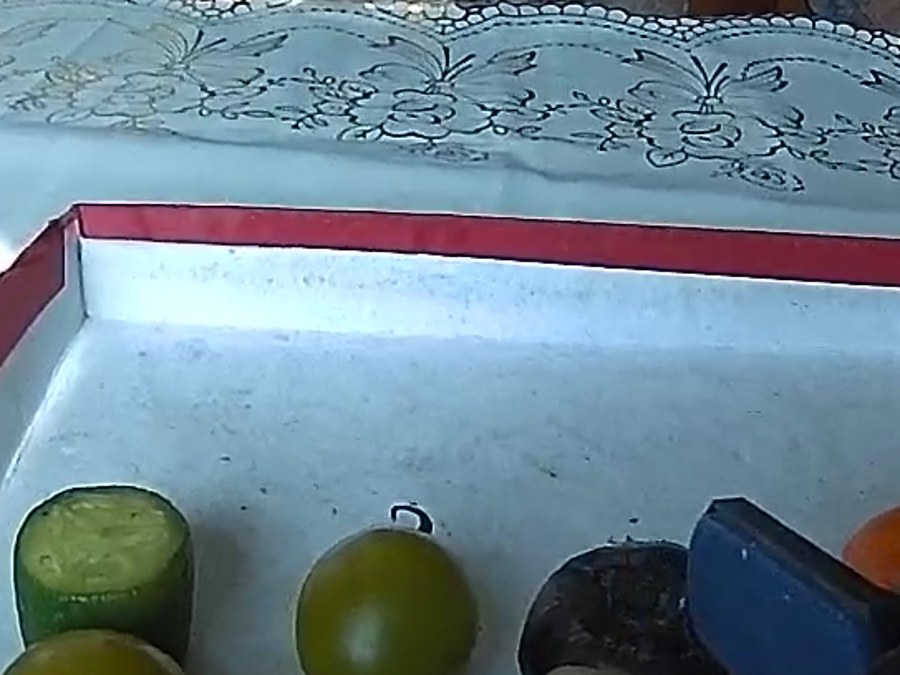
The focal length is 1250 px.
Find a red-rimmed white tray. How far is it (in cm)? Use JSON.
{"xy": [556, 387], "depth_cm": 31.2}
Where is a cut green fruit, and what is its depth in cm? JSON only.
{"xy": [105, 559], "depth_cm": 21.3}
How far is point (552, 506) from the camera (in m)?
0.271
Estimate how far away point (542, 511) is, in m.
0.270
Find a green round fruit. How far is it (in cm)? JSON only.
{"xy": [380, 612], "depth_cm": 20.2}
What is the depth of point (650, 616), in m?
0.204
